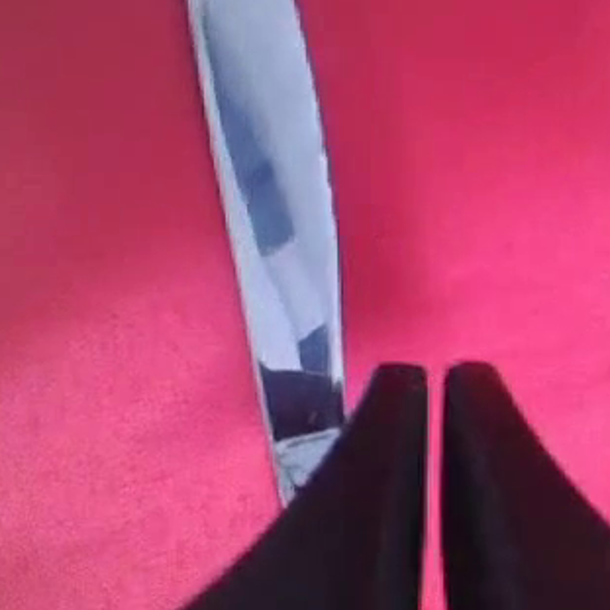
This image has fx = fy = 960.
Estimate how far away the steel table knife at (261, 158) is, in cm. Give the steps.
Real size ≈ 1.6 cm
Edge pixels: (214, 167), (324, 147)
Size in the image = √((324 − 214)² + (167 − 147)²) = 112 px
Depth = focal length × real size ÷ size in the image = 960 × 1.6 ÷ 112 = 13.7 cm
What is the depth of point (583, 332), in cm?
14.2
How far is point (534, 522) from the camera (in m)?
0.081
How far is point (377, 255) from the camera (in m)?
0.141
